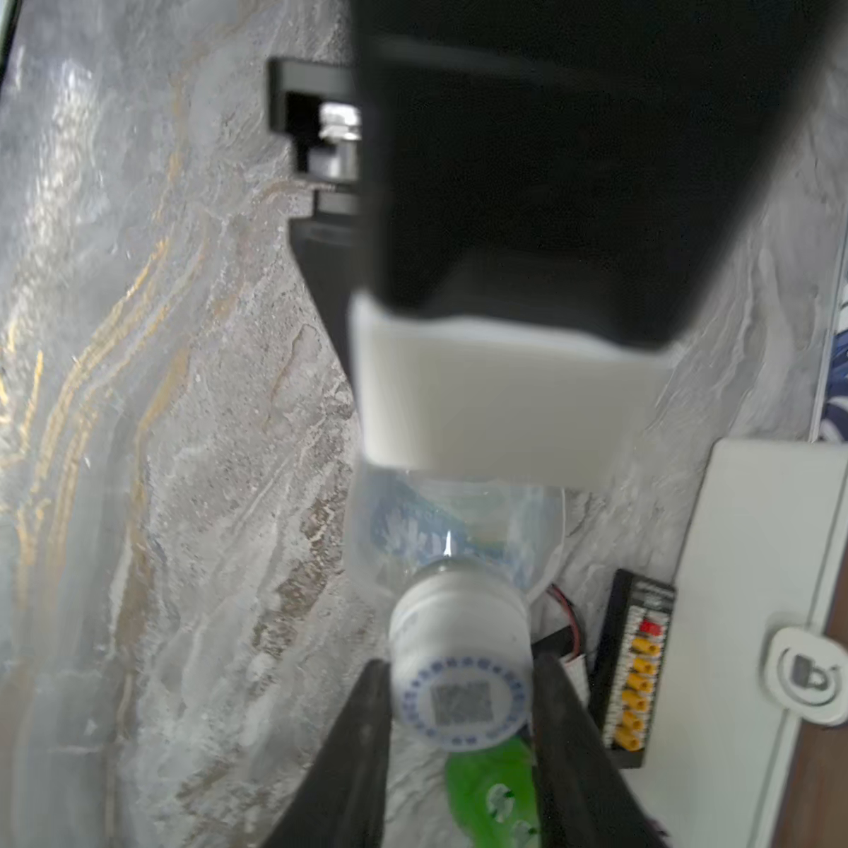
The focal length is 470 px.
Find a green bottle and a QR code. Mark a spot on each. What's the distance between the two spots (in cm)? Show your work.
Green bottle: pixel (493, 805), depth ≈ 30.6 cm
QR code: pixel (460, 699), depth ≈ 8.7 cm
Gap across the image ≈ 18.6 cm
Depth gap = 30.6 - 8.7 = 21.9 cm
Straight-line distance = √(gap across the image² + depth gap²) = √(18.6² + 21.9²) = 28.7 cm
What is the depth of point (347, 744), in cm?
7.1
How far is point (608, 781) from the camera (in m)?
0.066
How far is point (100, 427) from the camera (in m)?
0.259
